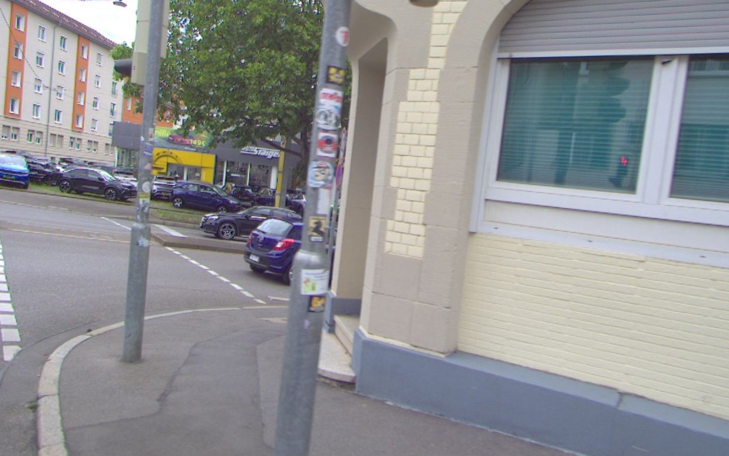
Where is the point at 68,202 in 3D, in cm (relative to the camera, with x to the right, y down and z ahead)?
(-1415, -117, 2785)

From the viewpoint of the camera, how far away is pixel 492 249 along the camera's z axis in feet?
13.6

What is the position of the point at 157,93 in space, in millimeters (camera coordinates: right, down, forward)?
(-1767, -1101, 4967)

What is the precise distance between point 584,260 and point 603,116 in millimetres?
910

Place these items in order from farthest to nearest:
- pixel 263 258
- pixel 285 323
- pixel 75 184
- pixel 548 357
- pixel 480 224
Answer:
1. pixel 75 184
2. pixel 263 258
3. pixel 285 323
4. pixel 480 224
5. pixel 548 357

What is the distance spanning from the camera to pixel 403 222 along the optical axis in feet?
14.1

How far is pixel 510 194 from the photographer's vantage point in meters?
4.12

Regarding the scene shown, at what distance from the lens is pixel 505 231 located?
162 inches

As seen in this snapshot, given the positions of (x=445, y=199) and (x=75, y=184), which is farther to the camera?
(x=75, y=184)

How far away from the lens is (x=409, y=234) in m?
4.28

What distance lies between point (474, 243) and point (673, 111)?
1494mm

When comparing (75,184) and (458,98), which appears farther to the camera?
(75,184)

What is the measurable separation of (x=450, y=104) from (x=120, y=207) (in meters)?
29.0

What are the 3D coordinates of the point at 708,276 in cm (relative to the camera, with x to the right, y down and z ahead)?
(205, 28, 346)

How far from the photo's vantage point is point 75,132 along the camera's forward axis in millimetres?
71174

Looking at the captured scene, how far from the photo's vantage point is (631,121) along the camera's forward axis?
12.2ft

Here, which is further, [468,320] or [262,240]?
[262,240]

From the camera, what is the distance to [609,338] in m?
3.73

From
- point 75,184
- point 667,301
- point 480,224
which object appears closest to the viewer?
point 667,301

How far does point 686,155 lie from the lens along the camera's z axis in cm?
355

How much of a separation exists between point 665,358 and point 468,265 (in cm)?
138

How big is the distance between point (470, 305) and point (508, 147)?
1124 mm

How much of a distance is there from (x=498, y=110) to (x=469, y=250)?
3.24 feet
